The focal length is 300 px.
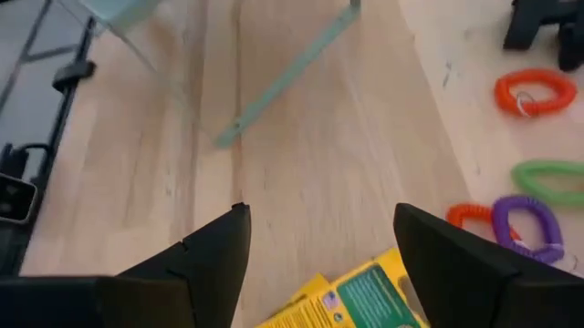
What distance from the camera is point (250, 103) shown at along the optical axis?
311mm

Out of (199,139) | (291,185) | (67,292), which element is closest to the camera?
(67,292)

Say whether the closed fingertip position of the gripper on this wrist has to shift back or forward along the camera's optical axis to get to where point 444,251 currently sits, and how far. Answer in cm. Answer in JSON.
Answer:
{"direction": "back", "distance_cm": 3.4}

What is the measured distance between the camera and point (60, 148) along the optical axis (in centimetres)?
34.6

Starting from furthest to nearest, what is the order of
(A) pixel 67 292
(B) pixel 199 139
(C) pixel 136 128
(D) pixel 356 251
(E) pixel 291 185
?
(C) pixel 136 128
(B) pixel 199 139
(E) pixel 291 185
(D) pixel 356 251
(A) pixel 67 292

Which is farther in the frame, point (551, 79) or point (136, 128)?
point (136, 128)

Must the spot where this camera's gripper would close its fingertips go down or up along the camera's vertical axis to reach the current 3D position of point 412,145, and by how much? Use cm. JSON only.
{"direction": "up", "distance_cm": 3.6}

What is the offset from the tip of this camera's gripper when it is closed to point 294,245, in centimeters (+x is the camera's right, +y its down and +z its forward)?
(-1.0, 4.7, 13.1)

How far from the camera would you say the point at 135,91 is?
0.358 metres

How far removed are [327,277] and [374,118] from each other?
5.73 inches

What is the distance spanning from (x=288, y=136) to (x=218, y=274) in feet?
0.718

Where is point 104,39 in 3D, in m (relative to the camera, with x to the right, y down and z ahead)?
(-0.272, -0.182, 0.419)

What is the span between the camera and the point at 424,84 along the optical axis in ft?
0.904

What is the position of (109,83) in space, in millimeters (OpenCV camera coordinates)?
(-237, -106, 375)

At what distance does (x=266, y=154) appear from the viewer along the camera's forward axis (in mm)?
281

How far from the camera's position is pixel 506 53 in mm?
270

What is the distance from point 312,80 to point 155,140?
0.181 metres

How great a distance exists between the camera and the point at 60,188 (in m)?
0.320

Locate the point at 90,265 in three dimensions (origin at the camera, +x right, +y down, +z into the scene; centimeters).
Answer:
(-19.0, 9.4, 27.3)

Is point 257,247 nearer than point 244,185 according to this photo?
Yes

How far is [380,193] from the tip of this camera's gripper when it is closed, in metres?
0.147

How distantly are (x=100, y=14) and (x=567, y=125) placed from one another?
13.48 inches

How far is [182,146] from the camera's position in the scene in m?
0.307

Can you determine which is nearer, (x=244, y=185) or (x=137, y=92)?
(x=244, y=185)

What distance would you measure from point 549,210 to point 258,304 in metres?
0.223

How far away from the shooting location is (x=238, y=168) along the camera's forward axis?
0.281 metres

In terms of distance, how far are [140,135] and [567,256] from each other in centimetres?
39.0
